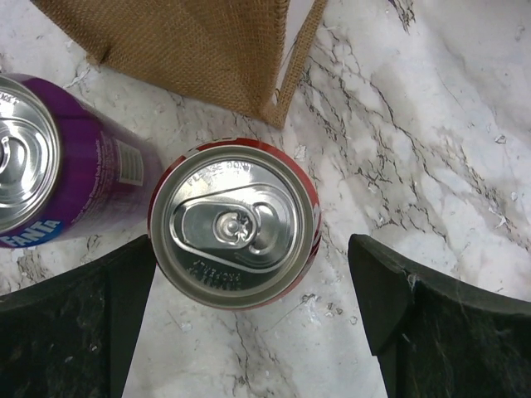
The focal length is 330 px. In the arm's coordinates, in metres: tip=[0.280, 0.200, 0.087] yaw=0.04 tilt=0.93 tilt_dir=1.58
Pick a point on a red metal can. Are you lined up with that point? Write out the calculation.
Red metal can: at (235, 215)
Going straight down, the gripper lands at: (252, 240)
Offset right in the image ≈ -0.007 m
Offset up in the image ≈ 0.011 m
Image right, in the arm's axes = (cos(yaw), sin(yaw)) = (cos(0.04), sin(0.04)) = (0.999, 0.040)
Image up, in the arm's axes = (-sin(yaw), cos(yaw)) = (-0.040, 0.999)
Move = offset right * image right + offset up * image up = -0.007 * (0.999, 0.040) + 0.011 * (-0.040, 0.999) = (-0.007, 0.011) m
New position = tip + move = (0.280, 0.200) + (-0.007, 0.011) = (0.273, 0.211) m
Length of the move = sqrt((-0.007)^2 + 0.011^2) = 0.013 m
Lined up (within 0.02 m)? 0.013 < 0.02, so yes
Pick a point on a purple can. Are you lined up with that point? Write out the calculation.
Purple can: at (80, 176)
Going straight down, the gripper lands at: (252, 240)
Offset right in the image ≈ -0.061 m
Offset up in the image ≈ 0.025 m
Image right, in the arm's axes = (cos(yaw), sin(yaw)) = (cos(0.04), sin(0.04)) = (0.999, 0.040)
Image up, in the arm's axes = (-sin(yaw), cos(yaw)) = (-0.040, 0.999)
Move = offset right * image right + offset up * image up = -0.061 * (0.999, 0.040) + 0.025 * (-0.040, 0.999) = (-0.062, 0.023) m
New position = tip + move = (0.280, 0.200) + (-0.062, 0.023) = (0.218, 0.223) m
Length of the move = sqrt((-0.062)^2 + 0.023^2) = 0.066 m
Lined up (within 0.02 m)? 0.066 >= 0.02, so no
